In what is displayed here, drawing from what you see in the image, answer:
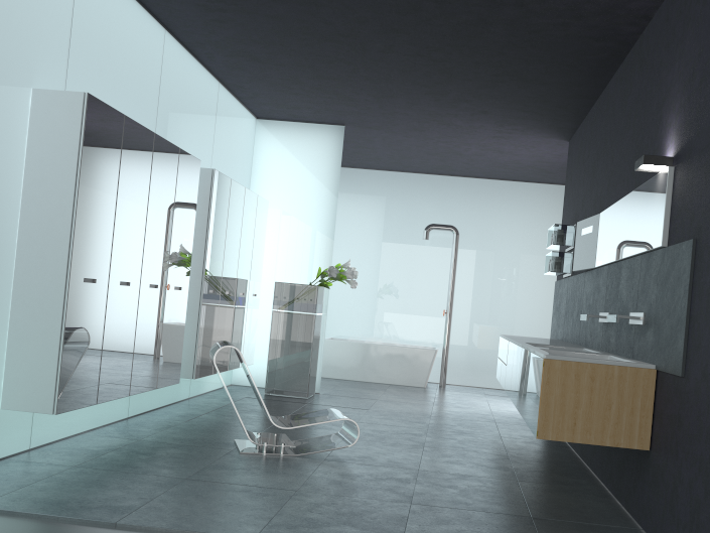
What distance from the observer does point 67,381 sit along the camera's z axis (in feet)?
20.6

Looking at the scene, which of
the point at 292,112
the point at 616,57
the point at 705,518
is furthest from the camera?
the point at 292,112

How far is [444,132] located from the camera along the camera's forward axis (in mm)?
12448

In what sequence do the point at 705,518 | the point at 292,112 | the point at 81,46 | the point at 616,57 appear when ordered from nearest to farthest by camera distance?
the point at 705,518 < the point at 81,46 < the point at 616,57 < the point at 292,112

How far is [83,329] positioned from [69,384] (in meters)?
0.40

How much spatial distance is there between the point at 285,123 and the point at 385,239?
166 inches

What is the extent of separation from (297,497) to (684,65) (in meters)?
3.81

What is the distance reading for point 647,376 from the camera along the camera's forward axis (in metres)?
5.74

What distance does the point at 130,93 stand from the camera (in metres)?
8.04

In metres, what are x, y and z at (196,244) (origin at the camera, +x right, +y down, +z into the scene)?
(-1.65, -0.23, 9.43)

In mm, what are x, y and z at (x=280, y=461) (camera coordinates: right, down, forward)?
(-589, 1546, 7042)

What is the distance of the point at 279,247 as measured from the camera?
41.4 feet

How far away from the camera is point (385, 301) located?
16.3m

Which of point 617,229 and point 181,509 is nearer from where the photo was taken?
point 181,509

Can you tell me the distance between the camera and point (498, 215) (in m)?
16.1

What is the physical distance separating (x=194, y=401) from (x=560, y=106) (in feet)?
17.8

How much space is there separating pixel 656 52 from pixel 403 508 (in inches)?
154

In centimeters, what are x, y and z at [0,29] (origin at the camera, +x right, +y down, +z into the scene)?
(-225, -150, 580)

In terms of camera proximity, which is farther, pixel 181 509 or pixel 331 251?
pixel 331 251

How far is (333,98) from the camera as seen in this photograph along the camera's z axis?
1104 cm

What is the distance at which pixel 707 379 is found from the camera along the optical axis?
462 centimetres

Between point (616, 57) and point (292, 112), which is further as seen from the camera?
point (292, 112)

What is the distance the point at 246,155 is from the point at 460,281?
5.38 m
